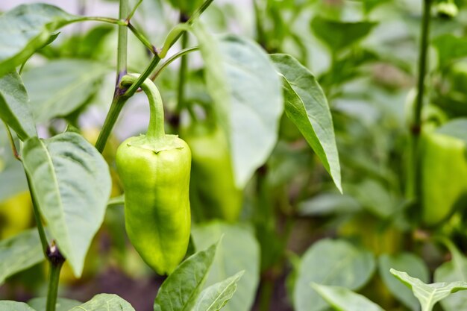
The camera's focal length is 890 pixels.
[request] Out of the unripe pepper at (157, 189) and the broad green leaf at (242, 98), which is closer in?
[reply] broad green leaf
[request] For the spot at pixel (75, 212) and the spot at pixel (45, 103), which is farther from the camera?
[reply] spot at pixel (45, 103)
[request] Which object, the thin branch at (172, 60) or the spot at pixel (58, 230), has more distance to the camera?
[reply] thin branch at (172, 60)
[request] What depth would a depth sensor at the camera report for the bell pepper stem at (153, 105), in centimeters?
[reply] 60.1
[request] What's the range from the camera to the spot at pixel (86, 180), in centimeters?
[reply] 54.6
